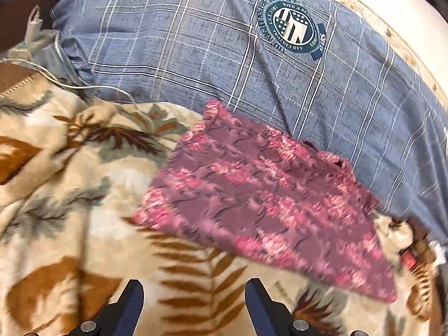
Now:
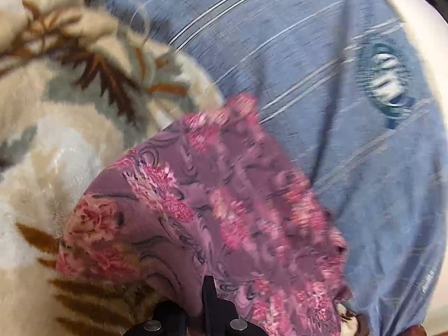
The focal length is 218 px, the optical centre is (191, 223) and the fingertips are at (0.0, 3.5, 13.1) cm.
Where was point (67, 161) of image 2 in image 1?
[134, 183]
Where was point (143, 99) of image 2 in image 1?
[155, 139]
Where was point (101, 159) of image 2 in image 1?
[149, 177]
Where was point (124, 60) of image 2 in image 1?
[132, 124]
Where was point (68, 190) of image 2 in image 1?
[140, 195]
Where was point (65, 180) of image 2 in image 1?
[137, 191]
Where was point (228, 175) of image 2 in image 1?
[222, 153]
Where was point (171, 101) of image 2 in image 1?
[171, 133]
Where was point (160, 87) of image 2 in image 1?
[160, 129]
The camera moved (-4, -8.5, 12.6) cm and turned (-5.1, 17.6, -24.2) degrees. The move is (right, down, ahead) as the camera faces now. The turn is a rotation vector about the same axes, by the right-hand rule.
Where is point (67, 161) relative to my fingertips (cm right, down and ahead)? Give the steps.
Match in image 1: (134, 183)
Lens distortion: too large to triangulate
Estimated depth: about 14.9 cm
Right of the camera: about -9.9 cm
Down from the camera: about -5.0 cm
From the fingertips = (right, down, depth) - fingertips = (-9.9, -5.0, 14.9) - (0.0, 3.5, 13.1) = (-9.9, -8.5, 1.8) cm
Between the fingers? no
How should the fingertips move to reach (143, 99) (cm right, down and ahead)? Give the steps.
Match in image 1: (155, 139)
Lens distortion: too large to triangulate
Estimated depth: about 21.6 cm
Right of the camera: about -5.5 cm
Down from the camera: about -14.3 cm
From the fingertips = (right, down, depth) - fingertips = (-5.5, -14.3, 21.6) - (0.0, 3.5, 13.1) = (-5.5, -17.8, 8.5) cm
Between the fingers? no
